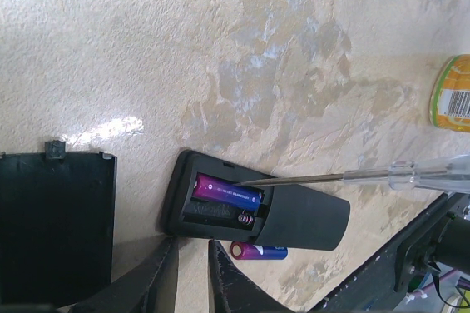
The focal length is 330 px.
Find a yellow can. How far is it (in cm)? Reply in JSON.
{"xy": [451, 95], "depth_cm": 27.1}
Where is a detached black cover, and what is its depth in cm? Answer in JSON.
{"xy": [50, 198], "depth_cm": 10.4}
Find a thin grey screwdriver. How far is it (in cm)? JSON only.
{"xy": [446, 173], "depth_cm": 9.4}
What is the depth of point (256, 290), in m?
0.088
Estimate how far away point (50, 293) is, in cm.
11.5
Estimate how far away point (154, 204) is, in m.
0.138
